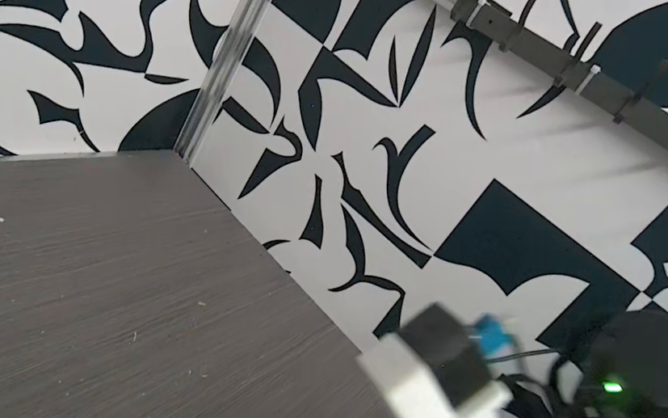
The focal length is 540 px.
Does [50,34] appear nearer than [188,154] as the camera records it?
Yes

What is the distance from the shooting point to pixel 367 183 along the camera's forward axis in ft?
2.880

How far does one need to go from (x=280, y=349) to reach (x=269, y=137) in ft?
1.235

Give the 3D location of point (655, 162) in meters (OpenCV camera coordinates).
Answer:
(0.362, -0.051, 0.708)

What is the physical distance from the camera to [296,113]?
922 millimetres

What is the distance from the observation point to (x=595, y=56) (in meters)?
0.723

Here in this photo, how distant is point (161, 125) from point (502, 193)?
0.571 m

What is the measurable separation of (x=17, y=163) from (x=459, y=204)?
627 millimetres

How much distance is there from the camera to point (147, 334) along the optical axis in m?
0.597

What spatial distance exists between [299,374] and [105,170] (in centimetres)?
41.5

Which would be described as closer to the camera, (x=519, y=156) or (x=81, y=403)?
(x=81, y=403)

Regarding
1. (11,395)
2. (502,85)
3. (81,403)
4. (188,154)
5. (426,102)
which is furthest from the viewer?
(188,154)

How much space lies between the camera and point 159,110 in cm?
92.3

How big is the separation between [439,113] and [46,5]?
1.813 feet

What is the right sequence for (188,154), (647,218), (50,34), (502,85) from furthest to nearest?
(188,154)
(502,85)
(647,218)
(50,34)

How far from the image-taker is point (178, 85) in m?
0.924

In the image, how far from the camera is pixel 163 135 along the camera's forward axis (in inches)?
38.08

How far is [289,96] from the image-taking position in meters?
0.925

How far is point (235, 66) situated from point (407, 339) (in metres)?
0.801

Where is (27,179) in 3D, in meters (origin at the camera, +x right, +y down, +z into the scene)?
(-0.416, -0.038, 0.675)

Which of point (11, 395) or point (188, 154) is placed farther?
point (188, 154)

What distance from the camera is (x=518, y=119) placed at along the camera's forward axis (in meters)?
0.768

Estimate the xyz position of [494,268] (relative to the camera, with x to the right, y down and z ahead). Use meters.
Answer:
(0.213, 0.076, 0.803)
